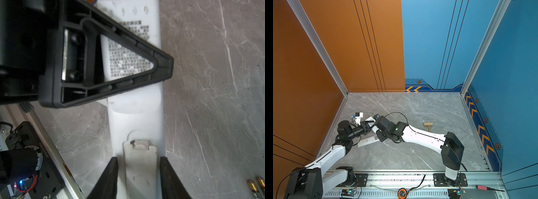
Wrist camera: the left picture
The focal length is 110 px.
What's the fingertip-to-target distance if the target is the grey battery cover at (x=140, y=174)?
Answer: 0.008 m
